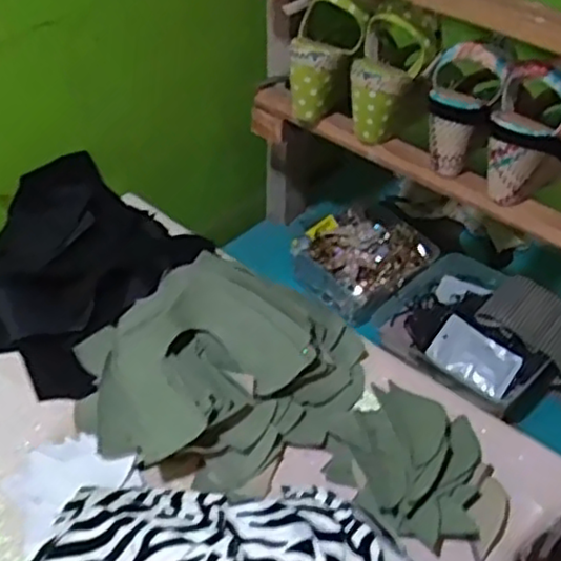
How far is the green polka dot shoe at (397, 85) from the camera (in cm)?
81.8
